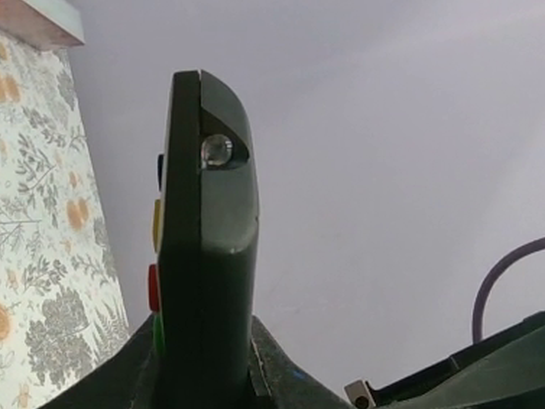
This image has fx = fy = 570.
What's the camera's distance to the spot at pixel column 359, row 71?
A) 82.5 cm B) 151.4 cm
A) 82.5 cm
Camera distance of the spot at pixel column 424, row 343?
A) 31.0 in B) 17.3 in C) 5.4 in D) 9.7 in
A) 31.0 in
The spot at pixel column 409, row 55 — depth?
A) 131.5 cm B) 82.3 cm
B) 82.3 cm
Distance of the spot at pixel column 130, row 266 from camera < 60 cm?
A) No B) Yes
A) No
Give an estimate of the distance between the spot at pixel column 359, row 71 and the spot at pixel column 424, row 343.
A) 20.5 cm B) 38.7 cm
B) 38.7 cm
